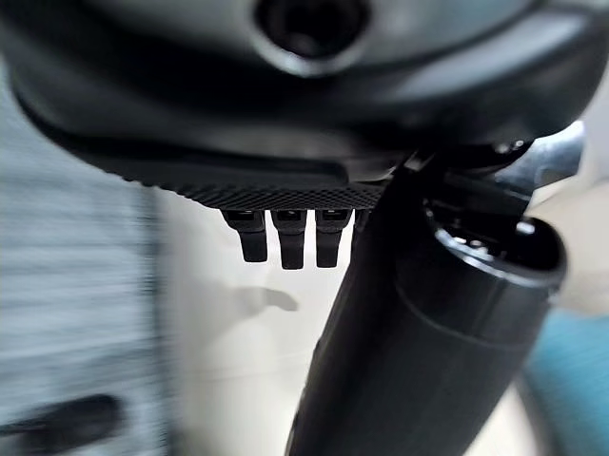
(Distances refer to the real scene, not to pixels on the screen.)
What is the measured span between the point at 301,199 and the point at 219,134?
0.035m

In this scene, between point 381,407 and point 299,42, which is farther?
point 381,407

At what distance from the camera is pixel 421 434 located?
0.066 meters

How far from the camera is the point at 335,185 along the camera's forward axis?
6.8 centimetres

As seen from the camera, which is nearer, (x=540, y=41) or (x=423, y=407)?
(x=540, y=41)

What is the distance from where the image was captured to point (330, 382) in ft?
0.242

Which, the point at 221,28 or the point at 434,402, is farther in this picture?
the point at 434,402

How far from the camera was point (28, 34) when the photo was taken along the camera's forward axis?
40mm

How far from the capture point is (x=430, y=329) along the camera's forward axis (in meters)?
0.054

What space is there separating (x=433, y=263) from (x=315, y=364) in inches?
1.94

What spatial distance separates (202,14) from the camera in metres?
0.038

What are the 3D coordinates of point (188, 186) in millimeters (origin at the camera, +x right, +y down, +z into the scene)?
(-31, -13, 70)

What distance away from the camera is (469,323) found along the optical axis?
0.051 meters

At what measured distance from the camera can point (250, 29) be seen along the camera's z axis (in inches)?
1.57

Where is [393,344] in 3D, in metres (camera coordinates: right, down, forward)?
(0.015, 0.021, 0.059)

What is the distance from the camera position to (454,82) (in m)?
0.043

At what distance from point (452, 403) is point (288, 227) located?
96 mm

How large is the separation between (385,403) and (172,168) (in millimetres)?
69

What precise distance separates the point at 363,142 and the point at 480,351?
0.044 metres

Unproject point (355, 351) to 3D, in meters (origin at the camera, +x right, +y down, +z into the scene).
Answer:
(0.009, 0.026, 0.066)
